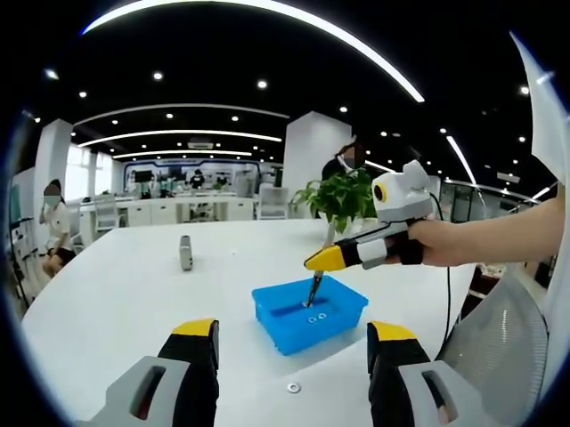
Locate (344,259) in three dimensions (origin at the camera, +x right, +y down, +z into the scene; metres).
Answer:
(0.056, 0.031, 0.209)

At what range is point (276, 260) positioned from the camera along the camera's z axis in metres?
0.579

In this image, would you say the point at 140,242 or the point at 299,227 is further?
the point at 299,227

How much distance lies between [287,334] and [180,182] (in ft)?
18.317

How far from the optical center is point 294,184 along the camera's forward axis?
11.516ft

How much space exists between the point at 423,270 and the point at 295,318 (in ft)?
1.648

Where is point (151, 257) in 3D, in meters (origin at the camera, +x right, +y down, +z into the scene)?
(-0.463, 0.082, 0.473)

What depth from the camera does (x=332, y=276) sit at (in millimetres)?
492

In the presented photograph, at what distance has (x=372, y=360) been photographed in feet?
0.246

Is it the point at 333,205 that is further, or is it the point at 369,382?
the point at 333,205

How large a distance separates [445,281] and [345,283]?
360mm

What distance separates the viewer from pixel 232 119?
11.695 feet

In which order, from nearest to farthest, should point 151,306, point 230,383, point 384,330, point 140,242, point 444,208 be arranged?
1. point 384,330
2. point 230,383
3. point 151,306
4. point 140,242
5. point 444,208

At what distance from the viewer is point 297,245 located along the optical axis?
29.04 inches

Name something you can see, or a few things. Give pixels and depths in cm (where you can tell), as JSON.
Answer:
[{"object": "tweezers", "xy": [316, 288], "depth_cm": 23.4}, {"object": "container", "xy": [309, 311]}]

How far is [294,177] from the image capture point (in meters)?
3.505

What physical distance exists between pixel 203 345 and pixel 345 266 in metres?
0.172

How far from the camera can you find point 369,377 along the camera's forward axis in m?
0.179
